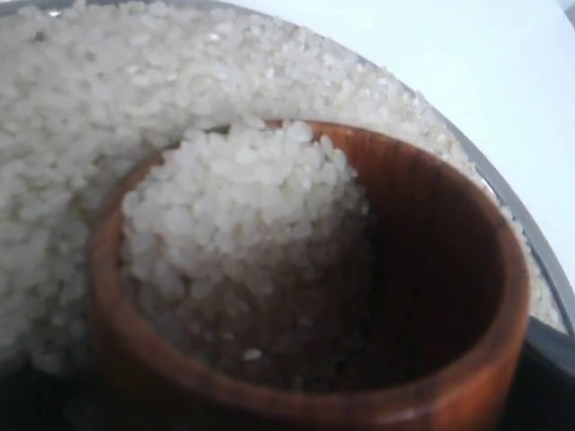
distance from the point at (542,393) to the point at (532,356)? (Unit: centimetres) Approx. 0.6 centimetres.
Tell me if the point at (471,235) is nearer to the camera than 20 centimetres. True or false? True.
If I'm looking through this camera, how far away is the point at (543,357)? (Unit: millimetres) Approx. 72 millimetres.
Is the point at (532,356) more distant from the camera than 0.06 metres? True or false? True.
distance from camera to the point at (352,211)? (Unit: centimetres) Approx. 10.4 centimetres.
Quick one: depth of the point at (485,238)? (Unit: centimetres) Approx. 8.5 centimetres.
